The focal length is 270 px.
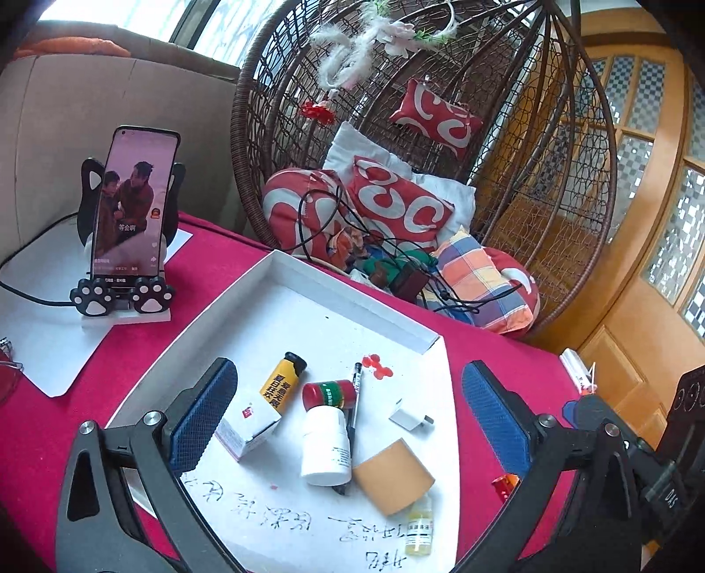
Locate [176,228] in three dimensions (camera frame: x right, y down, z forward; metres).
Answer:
(-0.195, -0.068, 0.257)

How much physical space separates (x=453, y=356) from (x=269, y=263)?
0.31m

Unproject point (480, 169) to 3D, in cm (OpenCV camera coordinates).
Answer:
(54.7, -49.7, 96.5)

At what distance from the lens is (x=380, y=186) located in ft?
2.58

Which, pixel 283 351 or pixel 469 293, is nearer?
pixel 283 351

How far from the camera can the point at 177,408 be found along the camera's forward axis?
0.07m

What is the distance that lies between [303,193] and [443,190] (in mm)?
662

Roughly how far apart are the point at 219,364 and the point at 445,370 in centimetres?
27.3

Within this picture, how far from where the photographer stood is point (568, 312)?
65.9cm

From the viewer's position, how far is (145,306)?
0.20 m

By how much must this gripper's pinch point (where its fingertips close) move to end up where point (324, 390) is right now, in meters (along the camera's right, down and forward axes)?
(-0.021, 0.051, 0.086)

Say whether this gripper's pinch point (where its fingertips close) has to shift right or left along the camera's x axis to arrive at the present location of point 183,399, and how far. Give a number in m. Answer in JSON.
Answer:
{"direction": "left", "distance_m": 0.057}

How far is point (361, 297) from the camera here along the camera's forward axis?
0.35 metres

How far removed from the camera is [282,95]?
0.50 m

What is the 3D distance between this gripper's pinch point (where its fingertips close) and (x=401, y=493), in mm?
118

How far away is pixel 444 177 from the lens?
971 millimetres

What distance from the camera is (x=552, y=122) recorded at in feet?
2.26

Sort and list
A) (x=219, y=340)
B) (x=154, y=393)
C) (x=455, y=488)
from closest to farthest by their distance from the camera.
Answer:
1. (x=154, y=393)
2. (x=455, y=488)
3. (x=219, y=340)

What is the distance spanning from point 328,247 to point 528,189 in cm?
88.9

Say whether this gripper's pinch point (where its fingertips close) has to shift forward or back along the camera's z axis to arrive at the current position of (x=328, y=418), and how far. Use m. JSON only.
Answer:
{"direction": "forward", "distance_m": 0.060}

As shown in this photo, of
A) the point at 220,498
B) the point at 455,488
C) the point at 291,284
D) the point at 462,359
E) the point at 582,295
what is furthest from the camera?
the point at 582,295

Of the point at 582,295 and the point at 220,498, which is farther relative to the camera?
the point at 582,295

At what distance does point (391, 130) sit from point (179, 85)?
76.5cm

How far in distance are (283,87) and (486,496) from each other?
0.81 meters

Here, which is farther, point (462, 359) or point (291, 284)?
point (462, 359)

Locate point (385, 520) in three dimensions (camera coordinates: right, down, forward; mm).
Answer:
(29, 190, 161)

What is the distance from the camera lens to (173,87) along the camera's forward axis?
328 mm
